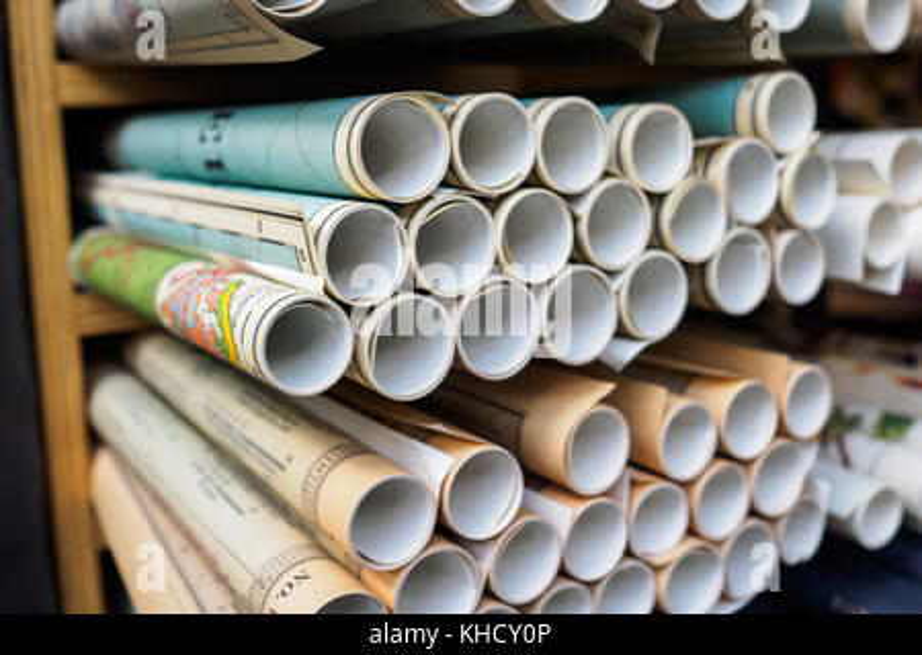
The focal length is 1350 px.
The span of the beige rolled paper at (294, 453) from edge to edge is 5.1 cm.
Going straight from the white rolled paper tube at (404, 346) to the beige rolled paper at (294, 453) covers 11.5 cm.
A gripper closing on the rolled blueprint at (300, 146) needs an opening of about 5.0 cm.
